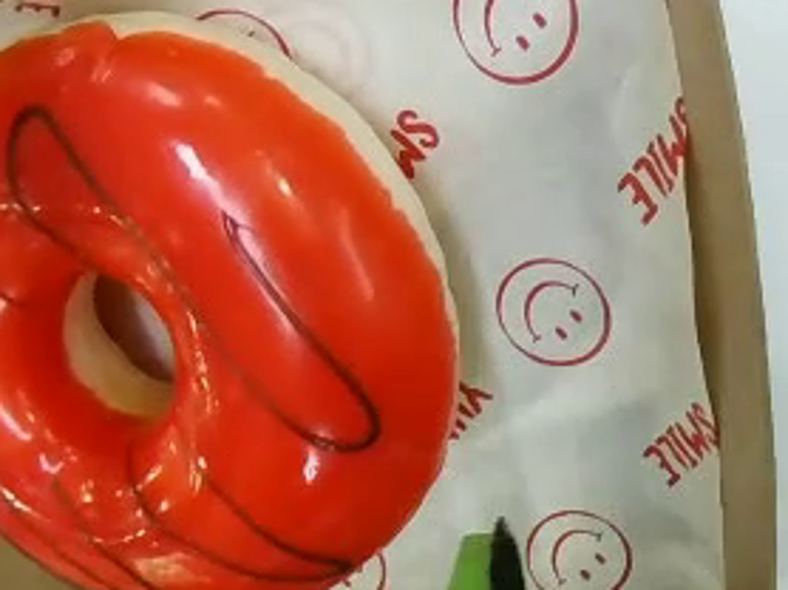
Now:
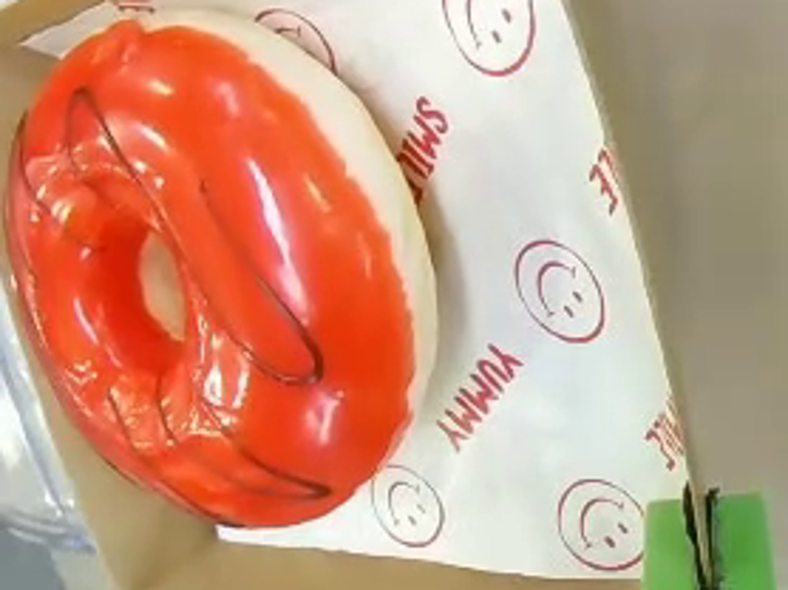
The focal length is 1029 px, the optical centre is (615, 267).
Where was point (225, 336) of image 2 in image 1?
moved
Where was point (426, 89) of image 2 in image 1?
moved
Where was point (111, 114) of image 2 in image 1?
moved
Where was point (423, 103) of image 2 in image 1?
moved
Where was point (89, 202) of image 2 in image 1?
moved
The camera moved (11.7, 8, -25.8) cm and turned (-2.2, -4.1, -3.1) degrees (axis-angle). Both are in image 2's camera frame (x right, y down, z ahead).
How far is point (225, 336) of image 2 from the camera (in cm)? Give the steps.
Same point in image 1: it moved, so can't triangulate
Estimated depth ≈ 15.4 cm
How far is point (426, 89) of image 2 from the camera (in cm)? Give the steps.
Same point in image 1: it moved, so can't triangulate
Estimated depth ≈ 16.2 cm
